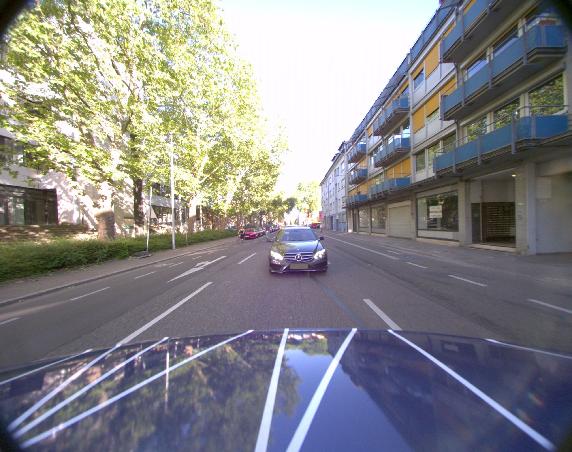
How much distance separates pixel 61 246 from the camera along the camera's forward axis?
307 inches

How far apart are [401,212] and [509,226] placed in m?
6.40

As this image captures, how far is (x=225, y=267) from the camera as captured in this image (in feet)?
28.1

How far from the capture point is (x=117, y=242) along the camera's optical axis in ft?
34.9

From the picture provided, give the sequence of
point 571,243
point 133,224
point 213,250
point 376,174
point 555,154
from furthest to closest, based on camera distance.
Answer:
point 133,224, point 376,174, point 213,250, point 571,243, point 555,154

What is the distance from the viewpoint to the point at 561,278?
5.31 meters

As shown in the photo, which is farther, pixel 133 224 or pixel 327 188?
pixel 327 188

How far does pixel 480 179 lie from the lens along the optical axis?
363 inches

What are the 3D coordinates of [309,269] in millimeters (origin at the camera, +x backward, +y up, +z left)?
(-5687, -1169, -634)

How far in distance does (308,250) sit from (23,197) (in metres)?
25.7

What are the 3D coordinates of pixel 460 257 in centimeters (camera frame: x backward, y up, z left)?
(-857, -122, -740)

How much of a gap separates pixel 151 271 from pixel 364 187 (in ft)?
72.2

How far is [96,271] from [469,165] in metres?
15.9

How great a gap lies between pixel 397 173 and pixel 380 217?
34.7 ft

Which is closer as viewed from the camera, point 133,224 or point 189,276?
point 189,276

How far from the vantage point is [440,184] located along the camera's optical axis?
11.4 metres

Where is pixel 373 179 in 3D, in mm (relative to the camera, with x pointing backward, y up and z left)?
(-20772, 5038, -8961)

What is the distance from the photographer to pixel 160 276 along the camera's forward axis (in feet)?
24.8

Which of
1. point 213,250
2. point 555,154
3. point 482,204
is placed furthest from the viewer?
point 213,250

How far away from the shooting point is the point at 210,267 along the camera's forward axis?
28.9 ft

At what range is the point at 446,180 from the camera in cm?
1027

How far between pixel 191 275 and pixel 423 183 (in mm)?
12787

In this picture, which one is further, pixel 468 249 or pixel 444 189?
pixel 444 189
